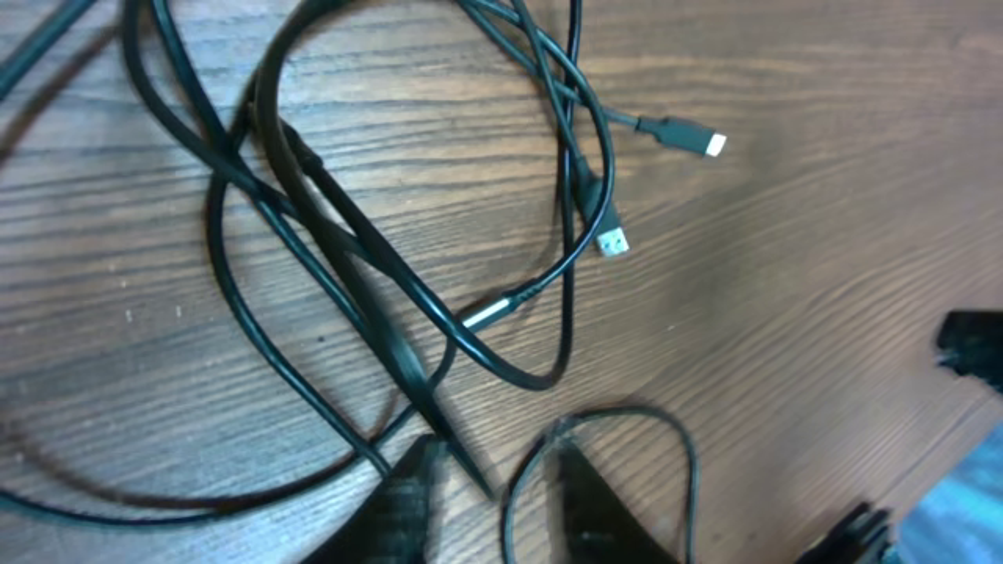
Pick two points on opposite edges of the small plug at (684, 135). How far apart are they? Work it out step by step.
True size ≈ 4.4 cm
Opposite edges: (636, 123), (723, 145)
Size in pixels = √((723 - 636)² + (145 - 123)²) = 90 px
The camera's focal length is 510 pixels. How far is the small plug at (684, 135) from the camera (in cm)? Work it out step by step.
Depth = focal length · true size / size in pixels = 510 · 4.4 / 90 = 24.9 cm
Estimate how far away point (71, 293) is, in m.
0.147
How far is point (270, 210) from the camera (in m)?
0.170
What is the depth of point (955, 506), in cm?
74.4
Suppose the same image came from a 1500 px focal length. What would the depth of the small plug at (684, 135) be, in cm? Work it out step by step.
Depth = focal length · true size / size in pixels = 1500 · 4.4 / 90 = 73.3 cm
